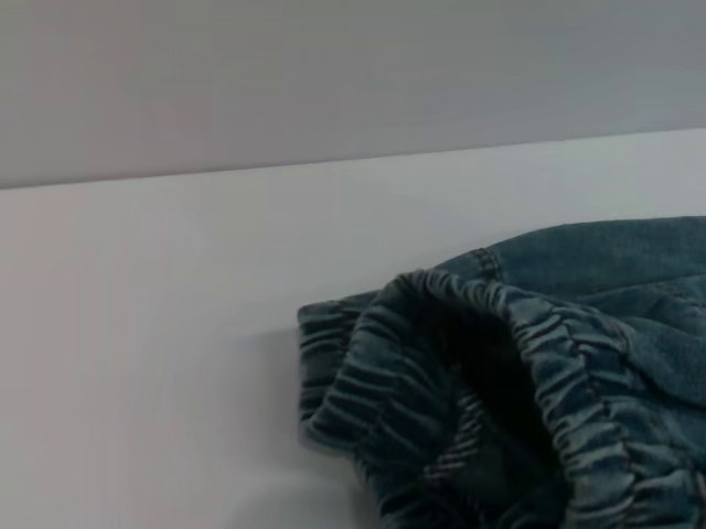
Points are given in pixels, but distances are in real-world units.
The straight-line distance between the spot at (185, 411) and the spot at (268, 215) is 12.8 cm.
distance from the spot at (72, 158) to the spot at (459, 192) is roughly 22.3 cm
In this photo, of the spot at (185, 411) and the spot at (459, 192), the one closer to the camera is the spot at (185, 411).
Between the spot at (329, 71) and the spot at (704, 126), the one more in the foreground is the spot at (329, 71).
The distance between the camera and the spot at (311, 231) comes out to 38.0 cm.
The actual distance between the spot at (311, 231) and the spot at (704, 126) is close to 27.0 cm.
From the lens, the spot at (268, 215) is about 38.7 cm away.
